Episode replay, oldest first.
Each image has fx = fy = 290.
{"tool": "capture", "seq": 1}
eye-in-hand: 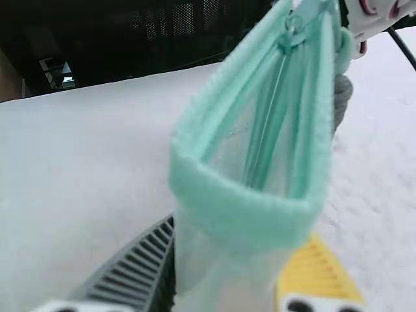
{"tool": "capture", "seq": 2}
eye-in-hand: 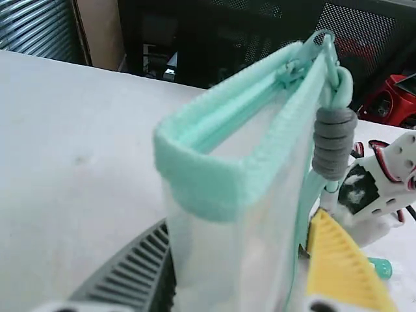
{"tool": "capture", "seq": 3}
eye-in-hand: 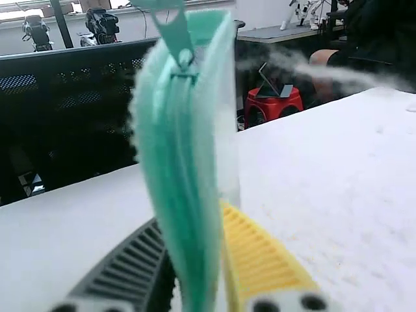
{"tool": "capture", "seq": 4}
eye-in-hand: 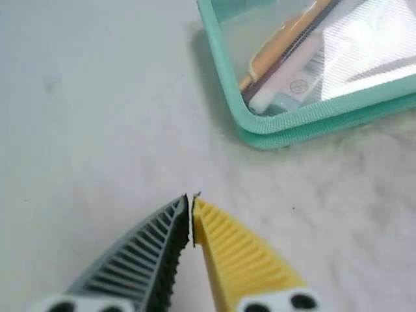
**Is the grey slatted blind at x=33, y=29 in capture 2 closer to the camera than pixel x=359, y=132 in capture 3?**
no

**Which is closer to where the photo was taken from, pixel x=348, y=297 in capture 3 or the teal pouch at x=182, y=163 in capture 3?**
teal pouch at x=182, y=163 in capture 3

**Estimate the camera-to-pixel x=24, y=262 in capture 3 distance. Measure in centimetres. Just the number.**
34.2

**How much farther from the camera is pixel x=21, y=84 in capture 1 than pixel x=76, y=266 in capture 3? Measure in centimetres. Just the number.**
101.4

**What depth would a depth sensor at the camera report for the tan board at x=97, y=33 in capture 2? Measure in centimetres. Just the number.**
110.0

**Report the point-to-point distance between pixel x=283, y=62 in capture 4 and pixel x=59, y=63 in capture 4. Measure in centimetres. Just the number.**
20.4

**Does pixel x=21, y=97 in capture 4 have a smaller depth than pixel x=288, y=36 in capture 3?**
yes

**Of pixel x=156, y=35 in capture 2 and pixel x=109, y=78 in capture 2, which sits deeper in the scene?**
pixel x=156, y=35 in capture 2

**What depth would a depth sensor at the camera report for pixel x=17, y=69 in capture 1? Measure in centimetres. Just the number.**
134.9

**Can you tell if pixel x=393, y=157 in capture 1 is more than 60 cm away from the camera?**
no

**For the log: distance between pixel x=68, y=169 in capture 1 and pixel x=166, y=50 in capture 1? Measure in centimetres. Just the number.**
42.3

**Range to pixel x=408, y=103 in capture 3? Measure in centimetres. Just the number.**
62.0

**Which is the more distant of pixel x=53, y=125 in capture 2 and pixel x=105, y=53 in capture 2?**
pixel x=105, y=53 in capture 2

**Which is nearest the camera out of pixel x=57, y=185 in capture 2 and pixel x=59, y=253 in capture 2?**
pixel x=59, y=253 in capture 2

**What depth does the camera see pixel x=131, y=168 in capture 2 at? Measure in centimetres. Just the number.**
34.2

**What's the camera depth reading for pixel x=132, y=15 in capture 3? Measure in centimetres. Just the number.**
184.4

